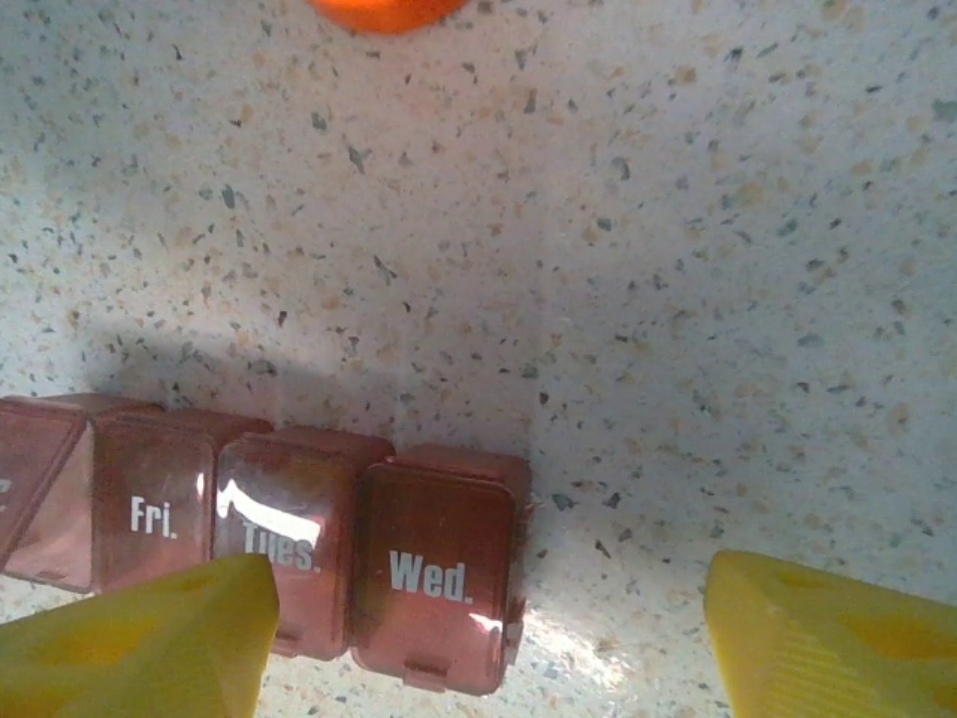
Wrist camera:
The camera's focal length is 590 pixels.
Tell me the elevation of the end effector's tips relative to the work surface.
About 27 millimeters
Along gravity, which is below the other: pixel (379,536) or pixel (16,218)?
Pixel (16,218)
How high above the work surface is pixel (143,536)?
About 23 millimeters
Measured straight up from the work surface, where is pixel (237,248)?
About 0 millimeters
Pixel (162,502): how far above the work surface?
About 23 millimeters
